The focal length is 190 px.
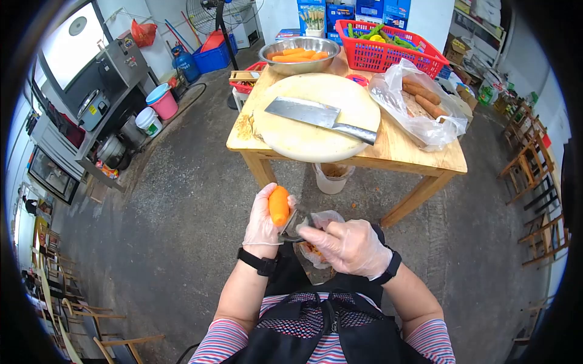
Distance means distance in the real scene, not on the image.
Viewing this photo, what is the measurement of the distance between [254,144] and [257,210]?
231 mm

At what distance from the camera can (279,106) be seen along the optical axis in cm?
50.7

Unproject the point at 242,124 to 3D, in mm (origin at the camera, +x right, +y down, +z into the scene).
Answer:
(-154, -192, 551)

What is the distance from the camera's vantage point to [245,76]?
40.75 inches

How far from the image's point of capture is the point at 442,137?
390 mm

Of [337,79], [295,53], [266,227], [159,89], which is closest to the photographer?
[266,227]

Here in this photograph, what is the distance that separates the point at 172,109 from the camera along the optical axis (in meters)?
1.574

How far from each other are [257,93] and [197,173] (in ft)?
3.207

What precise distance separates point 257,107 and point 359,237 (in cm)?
46.1

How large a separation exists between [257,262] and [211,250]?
0.928 meters

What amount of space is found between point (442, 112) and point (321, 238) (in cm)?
62.7

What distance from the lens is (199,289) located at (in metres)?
0.924

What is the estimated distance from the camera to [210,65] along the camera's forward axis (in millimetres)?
1933

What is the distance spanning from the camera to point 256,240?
1.044 ft

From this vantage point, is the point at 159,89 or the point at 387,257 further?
the point at 159,89

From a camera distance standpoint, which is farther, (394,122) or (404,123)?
(394,122)

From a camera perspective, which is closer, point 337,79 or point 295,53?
point 337,79

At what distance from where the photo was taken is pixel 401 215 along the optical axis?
86.4 centimetres

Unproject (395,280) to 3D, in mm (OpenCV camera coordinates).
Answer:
(179, 164, 258)

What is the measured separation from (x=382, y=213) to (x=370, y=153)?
85.0 cm

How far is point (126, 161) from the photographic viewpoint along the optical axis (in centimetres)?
119.9

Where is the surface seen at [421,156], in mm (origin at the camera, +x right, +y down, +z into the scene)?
(374, -83, 439)

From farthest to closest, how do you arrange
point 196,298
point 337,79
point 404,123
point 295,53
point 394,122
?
point 196,298 → point 295,53 → point 337,79 → point 394,122 → point 404,123
